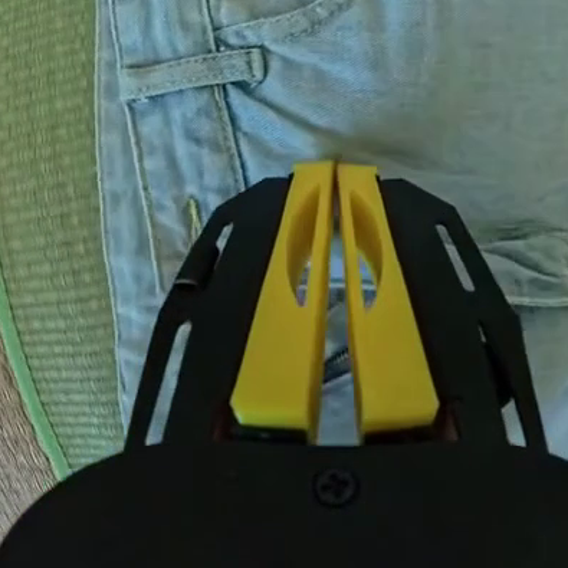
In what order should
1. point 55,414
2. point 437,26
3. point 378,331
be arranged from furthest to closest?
point 55,414 > point 437,26 > point 378,331

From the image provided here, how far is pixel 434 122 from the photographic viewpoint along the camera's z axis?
0.165 meters

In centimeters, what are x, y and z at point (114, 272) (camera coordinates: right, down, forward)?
(-7.9, -0.3, 18.4)

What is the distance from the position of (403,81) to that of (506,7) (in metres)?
0.066

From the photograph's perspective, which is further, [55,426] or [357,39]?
[55,426]

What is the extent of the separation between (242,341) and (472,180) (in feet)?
0.471

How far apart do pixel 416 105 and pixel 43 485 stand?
12.02 inches

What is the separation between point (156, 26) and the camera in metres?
0.151

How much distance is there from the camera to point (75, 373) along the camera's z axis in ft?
0.661

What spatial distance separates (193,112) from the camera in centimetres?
16.4

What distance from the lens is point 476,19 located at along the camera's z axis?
0.143 meters

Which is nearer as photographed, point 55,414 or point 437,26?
point 437,26

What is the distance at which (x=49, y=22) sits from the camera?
156 millimetres

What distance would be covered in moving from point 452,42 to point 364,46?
0.137 feet

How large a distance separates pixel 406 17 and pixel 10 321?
0.814 feet

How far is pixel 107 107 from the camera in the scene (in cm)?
16.4

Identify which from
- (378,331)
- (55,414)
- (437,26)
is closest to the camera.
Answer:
(378,331)

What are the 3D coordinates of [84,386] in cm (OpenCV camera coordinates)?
(-10.4, 5.7, 20.3)

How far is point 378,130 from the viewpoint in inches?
6.61

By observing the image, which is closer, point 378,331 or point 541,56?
point 378,331

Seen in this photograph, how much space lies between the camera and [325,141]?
0.169 meters

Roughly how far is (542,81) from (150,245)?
7.87 inches

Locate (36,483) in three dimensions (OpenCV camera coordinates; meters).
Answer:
(-0.157, 0.134, 0.225)
